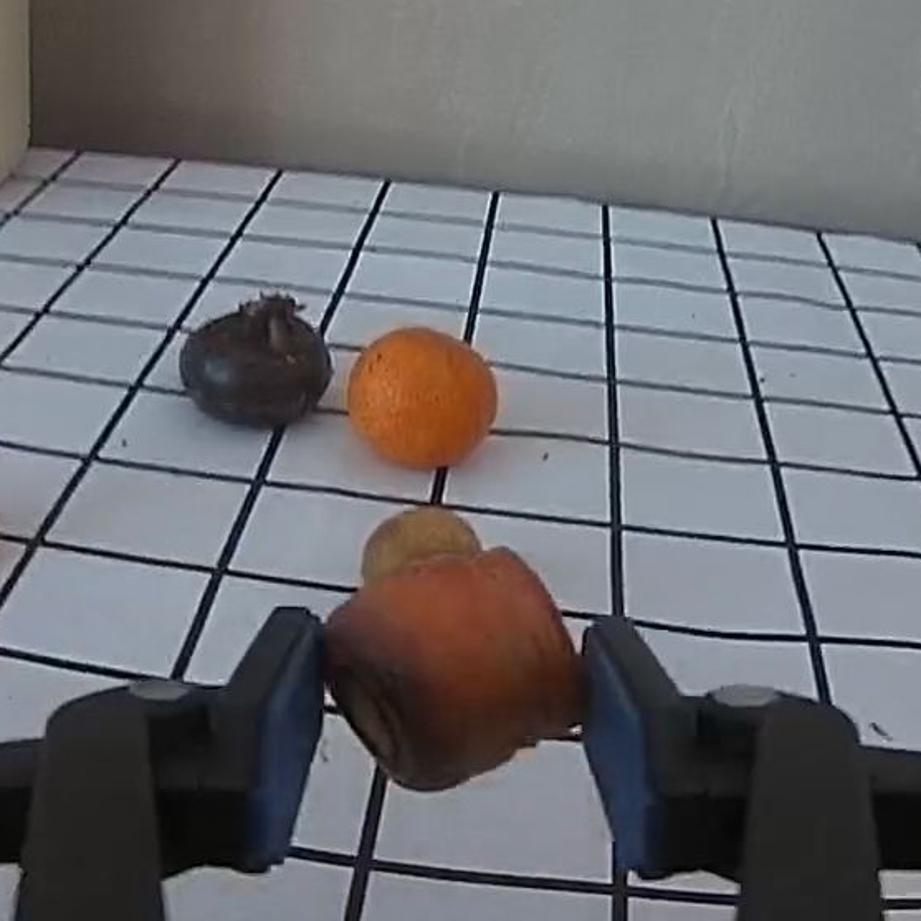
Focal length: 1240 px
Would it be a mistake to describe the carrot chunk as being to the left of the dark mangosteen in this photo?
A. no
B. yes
B.
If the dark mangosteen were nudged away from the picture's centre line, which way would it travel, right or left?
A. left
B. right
A.
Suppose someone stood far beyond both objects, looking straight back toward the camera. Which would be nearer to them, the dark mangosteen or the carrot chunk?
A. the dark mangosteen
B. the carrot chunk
A.
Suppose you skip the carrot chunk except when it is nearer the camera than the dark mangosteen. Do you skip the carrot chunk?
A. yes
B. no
B.
